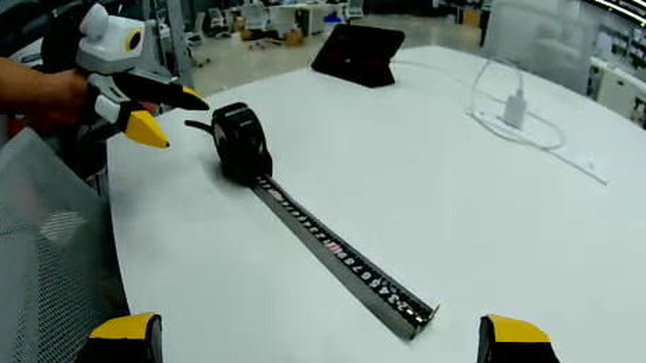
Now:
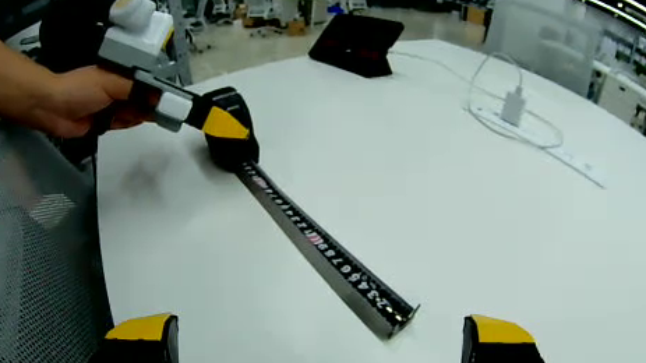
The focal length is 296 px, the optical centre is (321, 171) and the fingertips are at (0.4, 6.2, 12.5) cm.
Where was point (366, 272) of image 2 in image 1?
[386, 278]
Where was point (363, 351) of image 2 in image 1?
[382, 353]
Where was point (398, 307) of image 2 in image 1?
[418, 309]
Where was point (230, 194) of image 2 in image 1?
[246, 207]
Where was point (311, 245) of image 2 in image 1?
[331, 254]
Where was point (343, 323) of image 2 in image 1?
[362, 326]
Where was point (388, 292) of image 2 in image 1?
[408, 295]
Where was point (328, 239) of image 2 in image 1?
[347, 248]
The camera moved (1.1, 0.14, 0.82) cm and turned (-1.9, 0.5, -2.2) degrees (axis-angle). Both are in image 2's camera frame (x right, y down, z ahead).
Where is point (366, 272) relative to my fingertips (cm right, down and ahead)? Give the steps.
In image 1: (386, 278)
Lens distortion: too large to triangulate
Estimated depth ≈ 21.3 cm
Right of the camera ≈ 3.4 cm
Down from the camera ≈ 7.7 cm
From the fingertips = (right, down, depth) - fingertips = (3.4, 7.7, 21.3) - (0.4, 6.2, 12.5) = (3.0, 1.5, 8.8) cm
Between the fingers? no
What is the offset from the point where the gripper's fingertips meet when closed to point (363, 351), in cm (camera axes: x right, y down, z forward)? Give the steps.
In image 1: (382, 353)
Lens distortion: too large to triangulate
Estimated depth ≈ 16.9 cm
Right of the camera ≈ 2.8 cm
Down from the camera ≈ 11.9 cm
From the fingertips = (right, down, depth) - fingertips = (2.8, 11.9, 16.9) - (0.4, 6.2, 12.5) = (2.4, 5.7, 4.4) cm
Between the fingers? no
